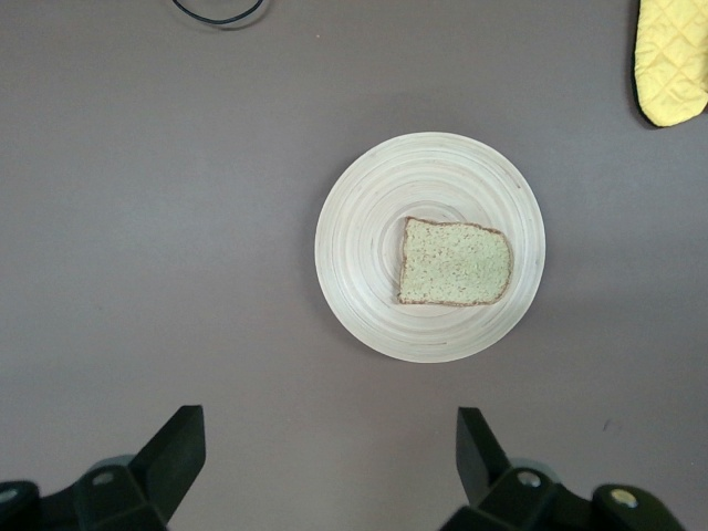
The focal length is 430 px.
Q: How far does the arm still need to advance before the fingertips are even with the bread in cm?
A: about 41.0 cm
Q: In the end effector frame, what up/down move lines me up with the bread in cm?
A: 3.4 cm up
Q: Left/right offset of the bread with respect to the end effector in cm?
A: 14.4 cm to the right
